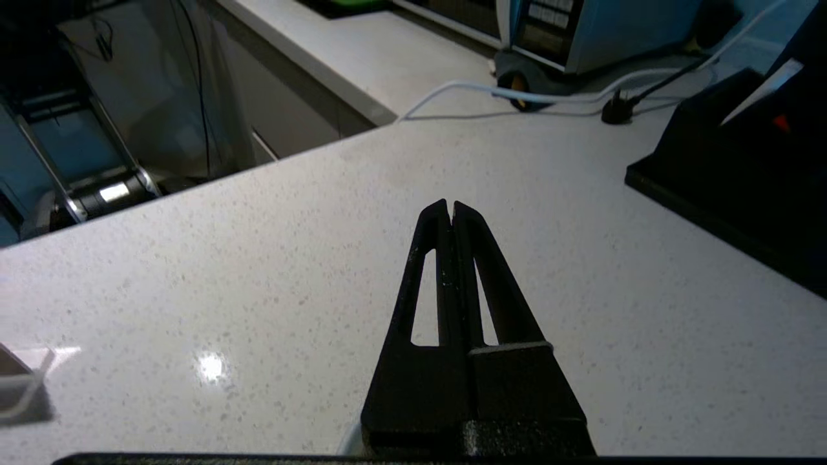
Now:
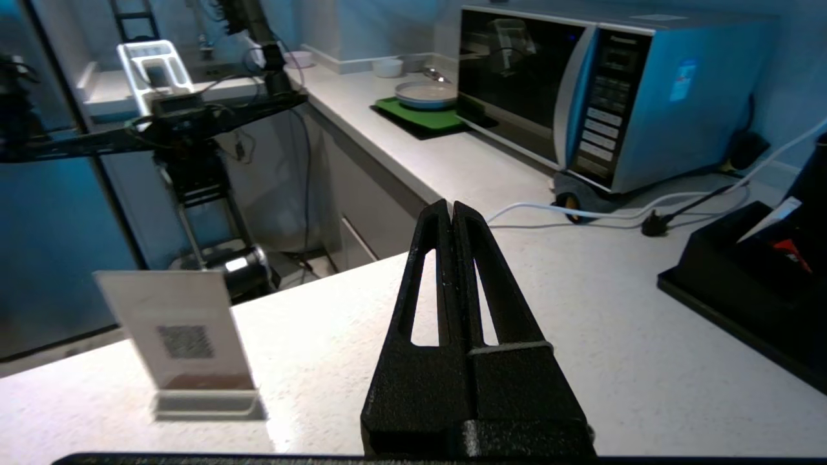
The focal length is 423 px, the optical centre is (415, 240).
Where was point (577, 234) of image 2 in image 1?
[525, 124]
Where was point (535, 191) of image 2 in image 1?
[473, 75]
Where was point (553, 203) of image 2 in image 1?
[496, 86]
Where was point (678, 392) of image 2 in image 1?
[662, 316]
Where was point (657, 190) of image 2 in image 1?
[615, 73]
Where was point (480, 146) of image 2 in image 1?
[406, 27]
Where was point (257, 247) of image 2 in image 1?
[141, 169]
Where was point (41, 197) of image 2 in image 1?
out of view
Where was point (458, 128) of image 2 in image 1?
[379, 6]
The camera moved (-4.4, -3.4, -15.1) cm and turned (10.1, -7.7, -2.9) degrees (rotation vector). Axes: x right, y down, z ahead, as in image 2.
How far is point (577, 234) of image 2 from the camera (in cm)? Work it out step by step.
Same point in image 1: (525, 124)
Lens distortion: small
Without the rotation = (525, 124) rotated by (-10.1, 7.7, 2.9) degrees = (588, 205)
Disparity in y = 205 - 234 = -29 px
Pixels from centre = 205 - 240 = -35 px
Depth = (focal length × move down - pixels from centre × move ahead) / disparity = (423 × (-3.4) - (-35) × (-15.1)) / (-29) = (-1438.2 - 528.5) / (-29) = -1966.7 / (-29) = 67.8 cm
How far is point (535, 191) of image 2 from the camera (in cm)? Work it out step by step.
Same point in image 1: (473, 75)
Lens distortion: small
Without the rotation = (473, 75) rotated by (-10.1, 7.7, 2.9) degrees = (534, 157)
Disparity in y = 157 - 191 = -34 px
Pixels from centre = 157 - 240 = -83 px
Depth = (focal length × move down - pixels from centre × move ahead) / disparity = (423 × (-3.4) - (-83) × (-15.1)) / (-34) = (-1438.2 - 1253.3) / (-34) = -2691.5 / (-34) = 79.2 cm
